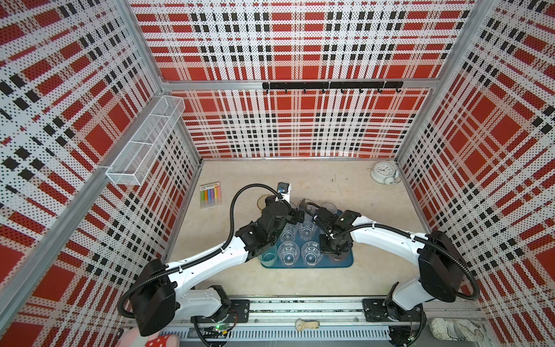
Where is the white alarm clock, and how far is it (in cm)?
(383, 172), 111.3 cm
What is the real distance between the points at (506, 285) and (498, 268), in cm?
5.0
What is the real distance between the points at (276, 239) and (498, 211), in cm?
71.6
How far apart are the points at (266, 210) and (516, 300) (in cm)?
79.0
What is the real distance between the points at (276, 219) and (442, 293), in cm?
39.9
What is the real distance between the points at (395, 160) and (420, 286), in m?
0.891
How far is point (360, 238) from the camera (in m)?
0.562
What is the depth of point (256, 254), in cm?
56.2
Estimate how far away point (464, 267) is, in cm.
39.9
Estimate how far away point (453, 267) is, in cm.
45.5
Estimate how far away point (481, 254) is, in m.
0.738
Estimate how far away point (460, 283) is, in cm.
44.2
